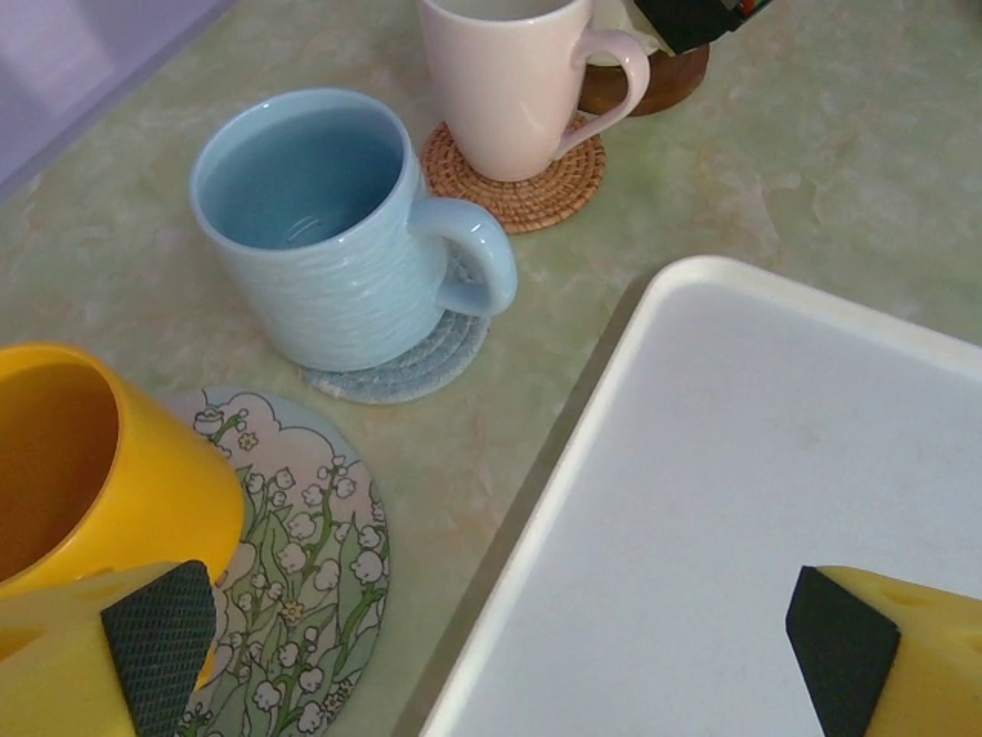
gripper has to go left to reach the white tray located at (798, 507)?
Nope

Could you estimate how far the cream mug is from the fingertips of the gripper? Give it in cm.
Around 23.4 centimeters, I'd say.

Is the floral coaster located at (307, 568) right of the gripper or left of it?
Confirmed: left.

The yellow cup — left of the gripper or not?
Yep

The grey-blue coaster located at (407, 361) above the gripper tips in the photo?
Yep.

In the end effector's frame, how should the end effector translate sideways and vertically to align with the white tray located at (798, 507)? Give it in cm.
Aligning the claw with the white tray located at (798, 507) in the gripper frame takes 12.6 centimeters to the right and 10.2 centimeters down.

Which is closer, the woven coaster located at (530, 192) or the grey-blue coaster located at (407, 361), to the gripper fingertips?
Should be the grey-blue coaster.

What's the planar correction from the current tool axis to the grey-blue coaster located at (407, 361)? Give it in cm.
Shift 4.5 centimeters to the left and 6.7 centimeters down.

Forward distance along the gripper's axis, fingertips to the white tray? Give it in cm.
Close to 12.6 centimeters.

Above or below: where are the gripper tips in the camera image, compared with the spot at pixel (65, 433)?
In the camera image, the gripper tips are below the spot at pixel (65, 433).

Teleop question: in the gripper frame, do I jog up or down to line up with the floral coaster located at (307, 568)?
For pointing at the floral coaster located at (307, 568), the required vertical shift in the tool frame is down.

